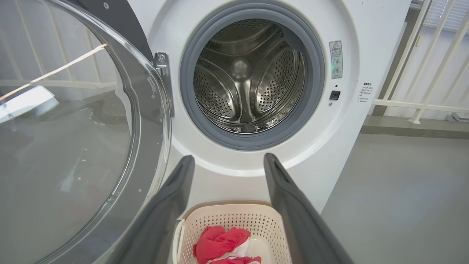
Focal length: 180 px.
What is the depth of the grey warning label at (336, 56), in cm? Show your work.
True size: about 7.8 cm
Endpoints: (335, 41), (338, 78)
Size in the image = sqrt((338 - 335)^2 + (78 - 41)^2) = 37 px
Depth = focal length * true size / size in the image = 180 * 7.8 / 37 = 37.9 cm
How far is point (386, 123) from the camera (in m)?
1.244
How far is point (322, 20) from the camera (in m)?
0.342
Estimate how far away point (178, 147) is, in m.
0.443
